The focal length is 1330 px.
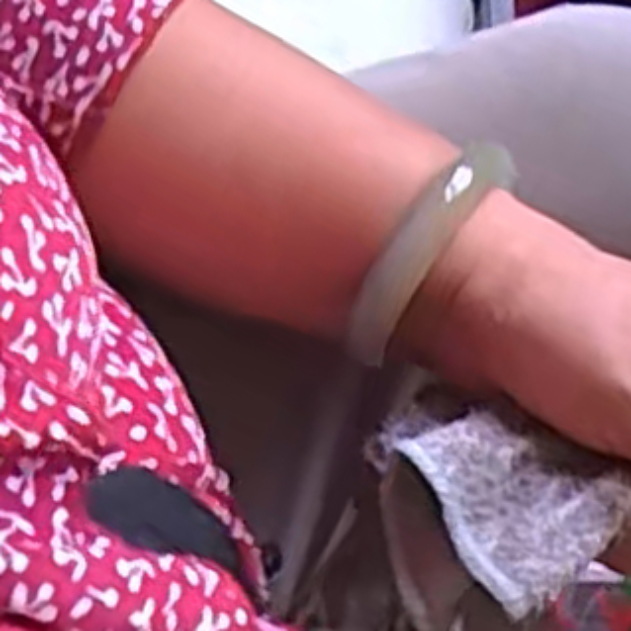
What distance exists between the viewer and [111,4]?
38.9 cm

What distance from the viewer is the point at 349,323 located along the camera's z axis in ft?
1.29

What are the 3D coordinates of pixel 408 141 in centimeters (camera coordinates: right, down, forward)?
(2.7, -5.0, 37.8)

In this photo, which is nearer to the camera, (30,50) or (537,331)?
(537,331)

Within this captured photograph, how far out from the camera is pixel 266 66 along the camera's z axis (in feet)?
1.28

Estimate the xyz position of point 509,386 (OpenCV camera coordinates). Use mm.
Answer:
(52, 19, 362)

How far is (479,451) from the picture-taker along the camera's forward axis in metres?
0.35

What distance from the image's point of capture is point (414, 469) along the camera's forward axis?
35.4cm

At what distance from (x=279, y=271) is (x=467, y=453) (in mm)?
80

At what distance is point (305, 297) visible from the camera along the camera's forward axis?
1.296 feet

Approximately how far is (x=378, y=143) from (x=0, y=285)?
0.461 feet

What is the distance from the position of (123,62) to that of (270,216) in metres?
0.06

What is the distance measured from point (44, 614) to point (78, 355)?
6.2cm

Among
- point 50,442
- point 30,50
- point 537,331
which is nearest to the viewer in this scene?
point 50,442

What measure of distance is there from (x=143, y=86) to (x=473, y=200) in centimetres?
10.2

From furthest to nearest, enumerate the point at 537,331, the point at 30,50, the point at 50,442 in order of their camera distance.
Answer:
1. the point at 30,50
2. the point at 537,331
3. the point at 50,442

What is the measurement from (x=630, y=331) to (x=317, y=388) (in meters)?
0.12

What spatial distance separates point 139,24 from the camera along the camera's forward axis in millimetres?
388

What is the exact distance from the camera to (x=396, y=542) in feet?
1.19

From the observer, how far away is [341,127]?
0.38m

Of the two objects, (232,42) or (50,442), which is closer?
(50,442)

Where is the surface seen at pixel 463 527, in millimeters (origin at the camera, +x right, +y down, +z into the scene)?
(38, 53, 346)
